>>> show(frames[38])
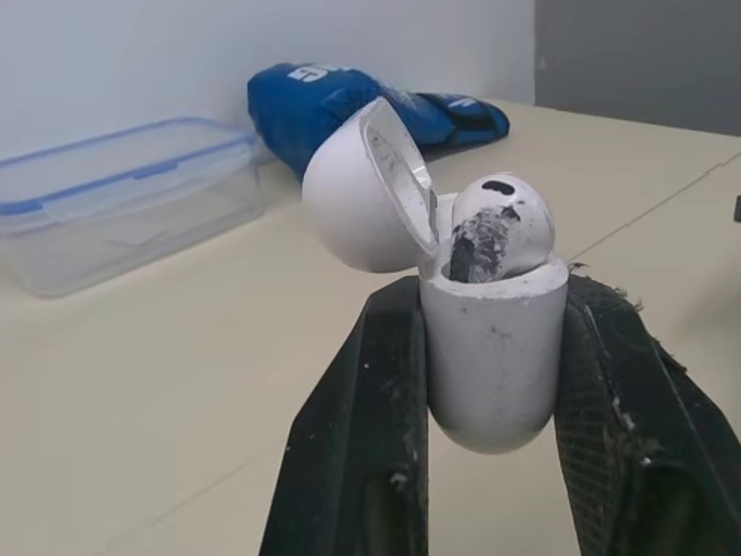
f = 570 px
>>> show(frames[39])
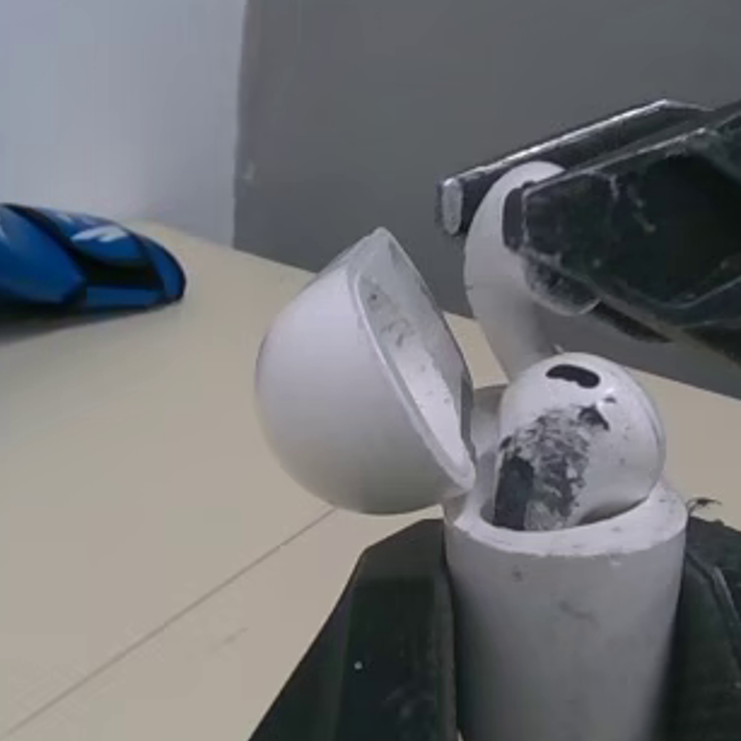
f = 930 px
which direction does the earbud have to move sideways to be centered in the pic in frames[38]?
left

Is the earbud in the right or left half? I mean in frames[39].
right

